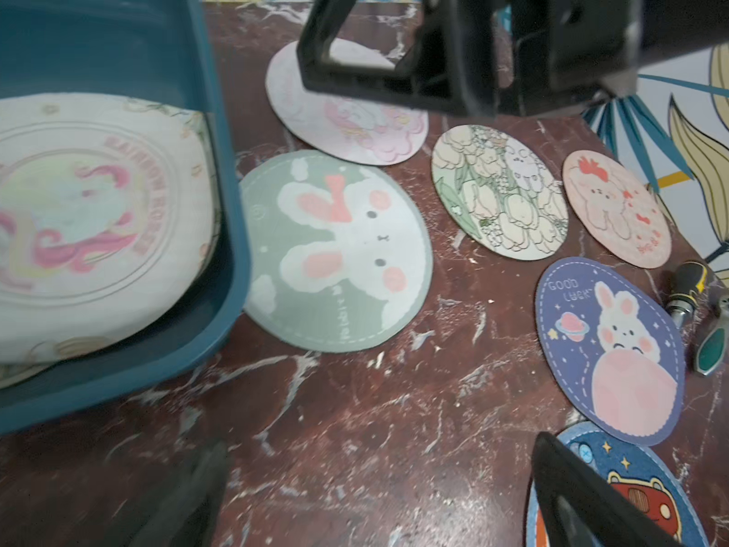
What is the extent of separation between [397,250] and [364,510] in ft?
0.59

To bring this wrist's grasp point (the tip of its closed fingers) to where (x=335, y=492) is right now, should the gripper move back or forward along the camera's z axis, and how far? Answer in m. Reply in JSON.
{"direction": "forward", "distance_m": 0.098}

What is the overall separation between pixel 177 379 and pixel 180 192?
0.11 m

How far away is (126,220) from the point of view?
20.3cm

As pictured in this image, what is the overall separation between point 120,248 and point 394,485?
22.5cm

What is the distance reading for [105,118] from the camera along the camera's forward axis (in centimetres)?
22.7

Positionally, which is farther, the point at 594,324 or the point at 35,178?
the point at 594,324

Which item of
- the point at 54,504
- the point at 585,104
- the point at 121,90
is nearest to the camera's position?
the point at 585,104

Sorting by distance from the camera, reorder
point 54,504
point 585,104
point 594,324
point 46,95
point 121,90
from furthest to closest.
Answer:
point 594,324
point 121,90
point 46,95
point 54,504
point 585,104

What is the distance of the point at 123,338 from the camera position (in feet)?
0.60

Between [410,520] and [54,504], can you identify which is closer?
[54,504]

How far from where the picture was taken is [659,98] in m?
0.44

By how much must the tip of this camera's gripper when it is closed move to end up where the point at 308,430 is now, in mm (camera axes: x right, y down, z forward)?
(-41, 46, 107)

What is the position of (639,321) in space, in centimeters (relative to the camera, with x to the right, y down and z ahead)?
(30.4, 5.0, 32.1)

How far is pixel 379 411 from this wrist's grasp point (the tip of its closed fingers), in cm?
13.0

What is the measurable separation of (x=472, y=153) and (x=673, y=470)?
0.35 m

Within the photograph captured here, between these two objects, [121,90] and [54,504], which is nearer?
[54,504]

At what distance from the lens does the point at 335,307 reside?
9.35 inches

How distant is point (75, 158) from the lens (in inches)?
8.31

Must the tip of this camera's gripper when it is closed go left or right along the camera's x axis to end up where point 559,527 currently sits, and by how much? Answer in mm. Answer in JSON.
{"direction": "right", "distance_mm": 47}

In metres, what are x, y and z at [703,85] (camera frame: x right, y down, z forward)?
(0.469, -0.244, 0.396)

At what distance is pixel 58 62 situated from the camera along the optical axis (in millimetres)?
251

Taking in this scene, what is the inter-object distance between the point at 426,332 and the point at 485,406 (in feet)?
0.23

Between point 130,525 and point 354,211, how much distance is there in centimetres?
23.9

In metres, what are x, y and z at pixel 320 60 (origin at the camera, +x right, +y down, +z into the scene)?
(-0.015, -0.070, 0.108)

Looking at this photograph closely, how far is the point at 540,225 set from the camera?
342 mm

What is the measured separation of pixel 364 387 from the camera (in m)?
0.22
